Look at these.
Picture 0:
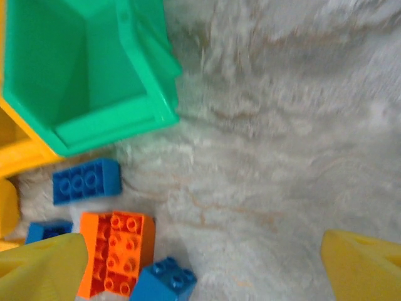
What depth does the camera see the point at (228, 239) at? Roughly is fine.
0.18 meters.
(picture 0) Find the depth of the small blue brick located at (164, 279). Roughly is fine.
0.17 meters.
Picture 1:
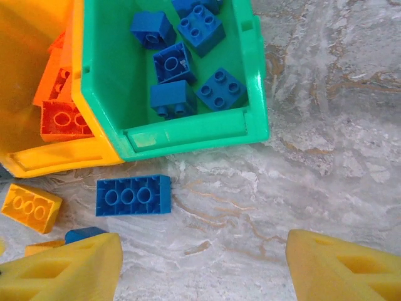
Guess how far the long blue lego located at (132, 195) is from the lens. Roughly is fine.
0.22 meters.
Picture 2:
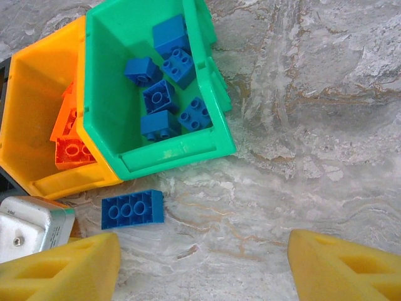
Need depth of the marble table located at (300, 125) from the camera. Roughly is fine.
0.22 meters.
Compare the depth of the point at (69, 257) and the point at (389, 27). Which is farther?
The point at (389, 27).
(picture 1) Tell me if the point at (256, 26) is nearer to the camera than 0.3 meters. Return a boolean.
True
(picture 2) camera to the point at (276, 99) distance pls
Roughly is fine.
0.24 meters.
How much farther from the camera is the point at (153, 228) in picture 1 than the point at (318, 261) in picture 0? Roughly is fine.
0.06 meters.
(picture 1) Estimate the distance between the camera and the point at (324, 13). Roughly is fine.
0.21 meters.
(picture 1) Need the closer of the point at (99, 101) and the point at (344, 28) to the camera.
The point at (99, 101).
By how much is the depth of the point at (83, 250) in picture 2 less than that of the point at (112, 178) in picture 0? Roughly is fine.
0.14 meters.
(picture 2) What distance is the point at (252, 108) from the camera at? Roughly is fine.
0.24 meters.
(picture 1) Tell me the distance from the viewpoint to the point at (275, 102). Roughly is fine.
0.21 meters.
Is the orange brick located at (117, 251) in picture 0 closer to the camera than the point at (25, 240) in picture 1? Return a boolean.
True
